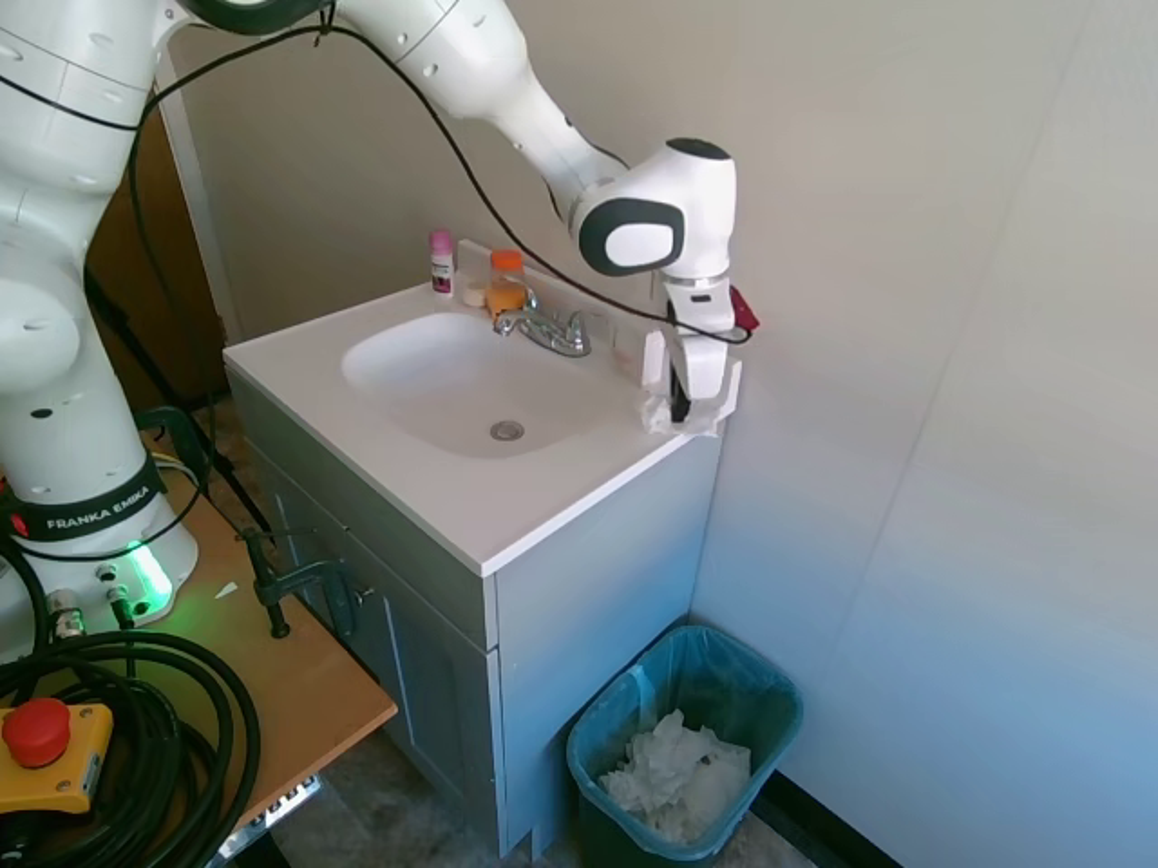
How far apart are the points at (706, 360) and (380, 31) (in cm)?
43.2
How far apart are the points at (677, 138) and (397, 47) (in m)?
0.283
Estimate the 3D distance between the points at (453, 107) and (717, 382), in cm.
38.4
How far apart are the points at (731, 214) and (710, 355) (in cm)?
14.8
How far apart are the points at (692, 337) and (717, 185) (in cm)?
15.5
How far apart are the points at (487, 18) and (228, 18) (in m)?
0.192
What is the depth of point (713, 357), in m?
0.762
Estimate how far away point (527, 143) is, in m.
0.740
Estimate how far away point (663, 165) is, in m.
0.699
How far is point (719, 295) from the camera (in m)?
0.763
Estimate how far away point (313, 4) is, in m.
0.502
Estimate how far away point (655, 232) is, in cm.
70.2
